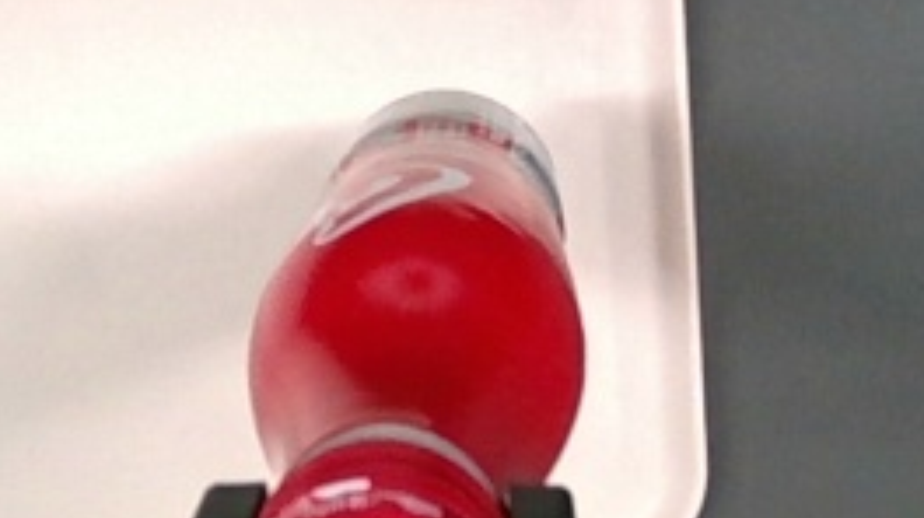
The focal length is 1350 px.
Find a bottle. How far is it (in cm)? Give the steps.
Position in the image: (418, 334)
Endpoints: (258, 421), (570, 429)
Size in the image = √((570 − 258)² + (429 − 421)²) = 312 px
True size ≈ 4.4 cm
Distance from the camera = focal length × true size ÷ size in the image = 1350 × 4.4 ÷ 312 = 19.0 cm
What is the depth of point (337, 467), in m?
0.14
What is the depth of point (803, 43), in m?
0.38
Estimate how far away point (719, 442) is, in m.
0.40
